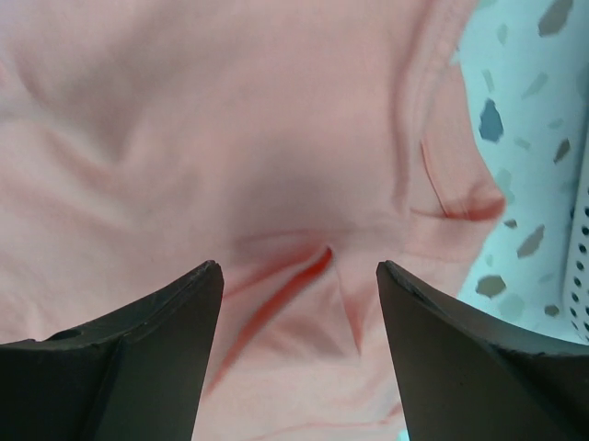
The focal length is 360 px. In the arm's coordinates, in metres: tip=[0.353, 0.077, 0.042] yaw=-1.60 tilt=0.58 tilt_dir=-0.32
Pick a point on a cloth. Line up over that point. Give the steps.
Cloth: at (285, 141)
Spot straight below the gripper: (287, 241)
Error right in the image ~ 0.000 m
Error up in the image ~ 0.049 m
Image right, in the arm's axes = (cos(yaw), sin(yaw)) = (cos(-1.60), sin(-1.60)) = (-0.029, -1.000)
Image up, in the arm's axes = (-sin(yaw), cos(yaw)) = (1.000, -0.029)
Move = error right * image right + error up * image up = 0.000 * (-0.029, -1.000) + 0.049 * (1.000, -0.029) = (0.049, -0.001) m
Goal = tip + move = (0.353, 0.077) + (0.049, -0.001) = (0.402, 0.076) m
Length of the move = sqrt(0.049**2 + (-0.001)**2) = 0.049 m
Lined up to begin with (within 0.02 m)? 0.049 >= 0.02, so no
